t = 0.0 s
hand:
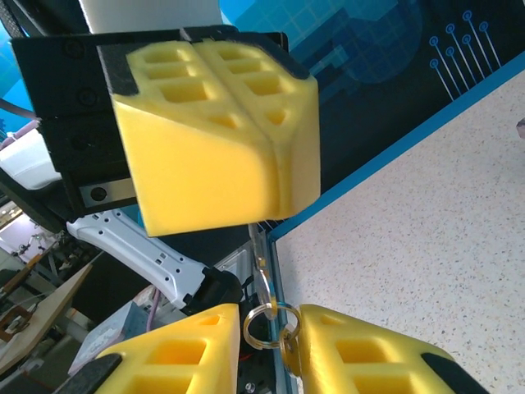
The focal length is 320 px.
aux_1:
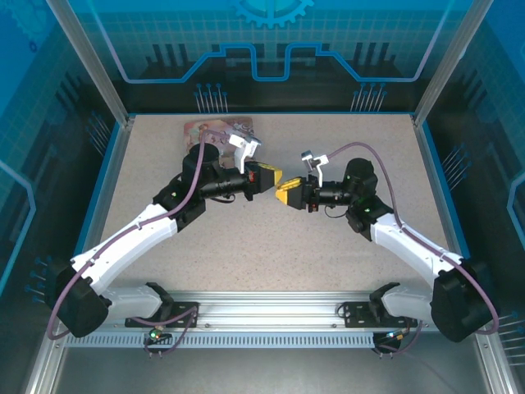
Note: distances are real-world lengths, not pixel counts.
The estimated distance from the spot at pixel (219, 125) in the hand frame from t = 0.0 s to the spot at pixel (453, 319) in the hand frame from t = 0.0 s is 391 mm.
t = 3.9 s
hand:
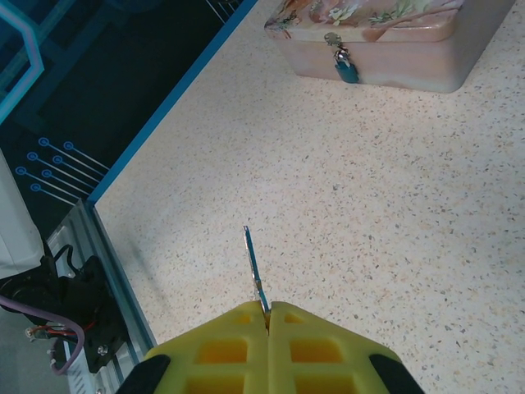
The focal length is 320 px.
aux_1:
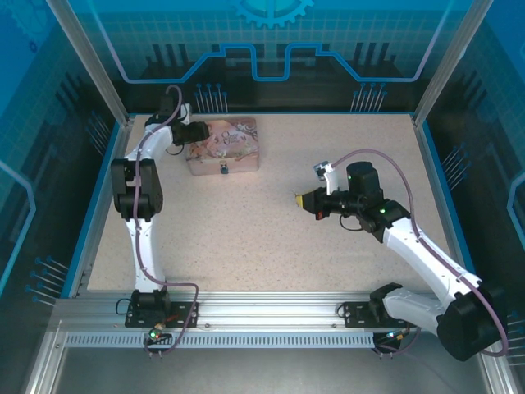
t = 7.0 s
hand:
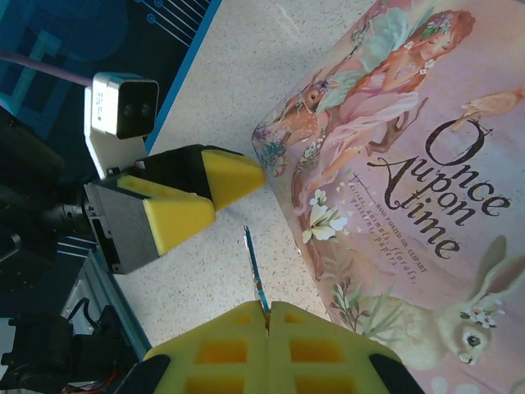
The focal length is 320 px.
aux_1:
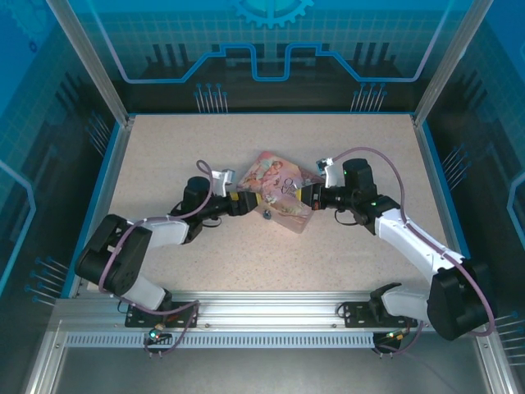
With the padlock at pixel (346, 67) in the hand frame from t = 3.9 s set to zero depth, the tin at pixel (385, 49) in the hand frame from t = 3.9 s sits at -53 mm.
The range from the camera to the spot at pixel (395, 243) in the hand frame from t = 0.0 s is 491 mm.
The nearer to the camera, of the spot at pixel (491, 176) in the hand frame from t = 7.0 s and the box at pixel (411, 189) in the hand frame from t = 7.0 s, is the spot at pixel (491, 176) in the hand frame from t = 7.0 s.
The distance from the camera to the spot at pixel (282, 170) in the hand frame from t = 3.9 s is 411 mm.
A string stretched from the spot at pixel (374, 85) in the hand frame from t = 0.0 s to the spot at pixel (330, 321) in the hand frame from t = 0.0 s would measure 700 mm.
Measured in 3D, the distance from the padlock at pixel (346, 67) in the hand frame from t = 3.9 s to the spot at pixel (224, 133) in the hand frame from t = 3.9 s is 221 mm.
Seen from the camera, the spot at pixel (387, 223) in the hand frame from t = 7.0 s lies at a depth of 178 mm.
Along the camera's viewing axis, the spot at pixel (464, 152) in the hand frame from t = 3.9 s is 293 mm out.
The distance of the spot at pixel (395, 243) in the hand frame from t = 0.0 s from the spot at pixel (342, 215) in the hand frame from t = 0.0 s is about 159 mm.
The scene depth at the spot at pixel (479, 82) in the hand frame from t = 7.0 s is 167 mm.
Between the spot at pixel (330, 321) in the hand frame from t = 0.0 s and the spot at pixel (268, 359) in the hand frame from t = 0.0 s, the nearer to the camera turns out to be the spot at pixel (330, 321) in the hand frame from t = 0.0 s.
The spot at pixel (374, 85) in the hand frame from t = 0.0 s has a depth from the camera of 684 mm.
